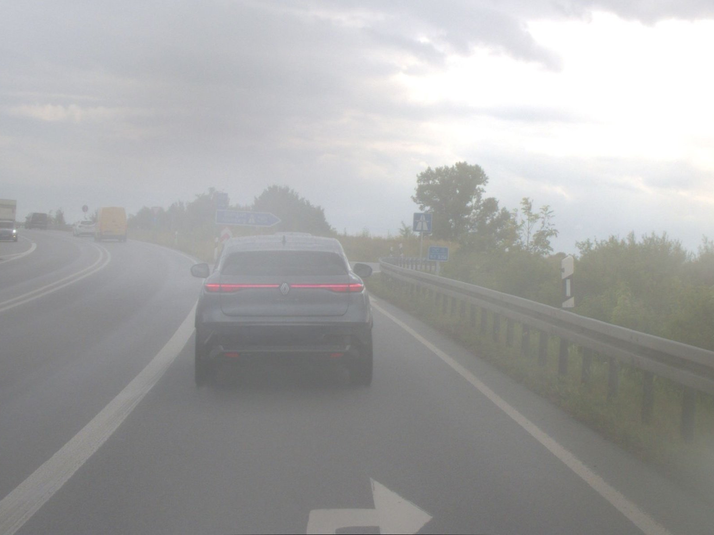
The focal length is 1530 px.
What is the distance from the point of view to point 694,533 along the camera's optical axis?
308 inches

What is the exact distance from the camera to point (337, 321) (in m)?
13.9

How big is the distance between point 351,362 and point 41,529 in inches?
242

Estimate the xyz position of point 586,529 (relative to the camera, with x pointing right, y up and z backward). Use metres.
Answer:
(1.20, -1.36, -7.97)

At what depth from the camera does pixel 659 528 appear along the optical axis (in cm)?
796

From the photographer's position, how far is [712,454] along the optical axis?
35.9ft

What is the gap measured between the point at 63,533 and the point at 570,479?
337 centimetres

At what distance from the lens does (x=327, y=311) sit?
45.6 feet

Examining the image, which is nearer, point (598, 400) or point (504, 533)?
point (504, 533)

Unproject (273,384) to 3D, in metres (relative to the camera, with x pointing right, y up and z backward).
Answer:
(-0.76, -1.06, -13.91)

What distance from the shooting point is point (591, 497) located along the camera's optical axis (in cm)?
898

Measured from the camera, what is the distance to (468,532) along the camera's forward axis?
7.76 meters

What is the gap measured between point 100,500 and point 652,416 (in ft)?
20.0

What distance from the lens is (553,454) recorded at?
10749 millimetres

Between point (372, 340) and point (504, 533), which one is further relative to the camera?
point (372, 340)

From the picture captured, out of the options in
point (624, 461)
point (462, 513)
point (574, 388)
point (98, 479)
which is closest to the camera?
point (462, 513)

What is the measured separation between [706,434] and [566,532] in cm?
416

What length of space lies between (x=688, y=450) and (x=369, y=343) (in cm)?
380

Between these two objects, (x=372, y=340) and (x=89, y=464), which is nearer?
(x=89, y=464)

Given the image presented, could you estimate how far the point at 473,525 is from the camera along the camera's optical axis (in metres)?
8.01

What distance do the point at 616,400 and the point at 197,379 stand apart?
3.92m

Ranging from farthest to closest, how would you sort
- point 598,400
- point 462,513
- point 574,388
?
point 574,388 → point 598,400 → point 462,513

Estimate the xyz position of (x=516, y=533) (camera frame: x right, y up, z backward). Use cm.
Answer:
(83, -137, -793)
